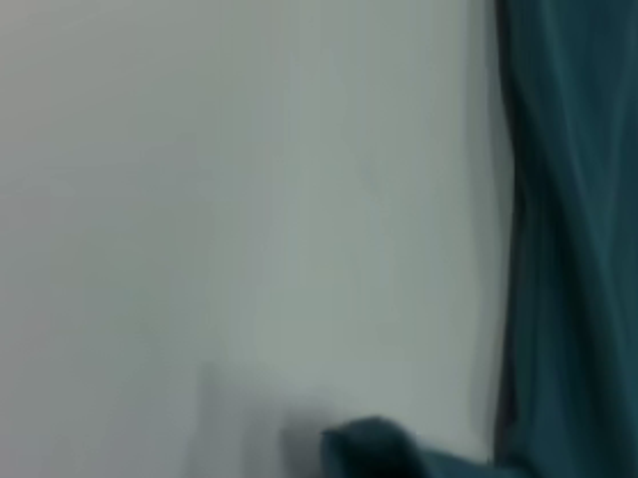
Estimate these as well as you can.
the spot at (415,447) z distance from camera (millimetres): 224
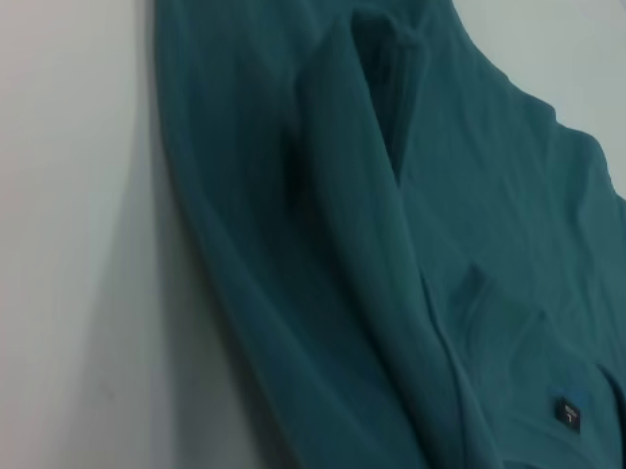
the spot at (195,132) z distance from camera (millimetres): 265
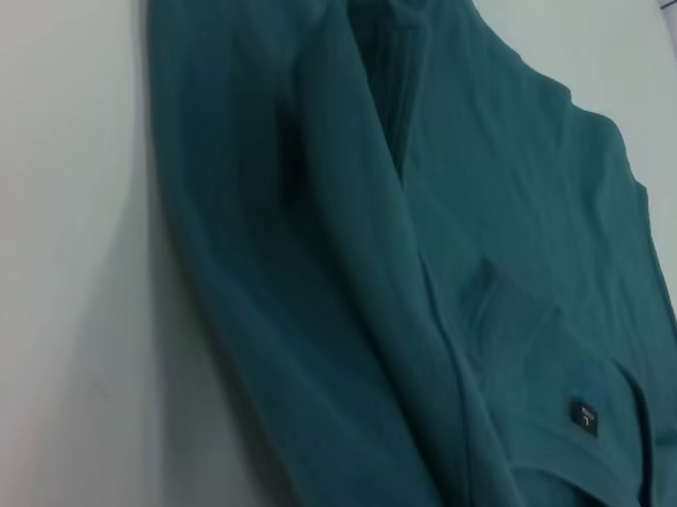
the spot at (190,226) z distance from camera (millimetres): 245
